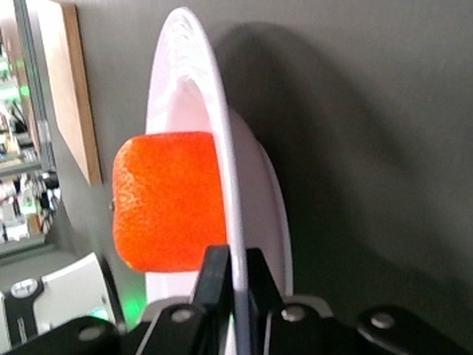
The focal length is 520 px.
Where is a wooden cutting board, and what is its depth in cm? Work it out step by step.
Position in the image: (60, 26)
Edges: (56, 2), (84, 175)
Size in the image = √((84 − 56)² + (175 − 2)²) = 175 px
Actual size ≈ 23.3 cm
Depth = focal length × actual size / size in the image = 520 × 23.3 / 175 = 69.2 cm
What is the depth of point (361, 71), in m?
0.167
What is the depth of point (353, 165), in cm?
17.9
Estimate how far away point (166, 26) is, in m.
0.225
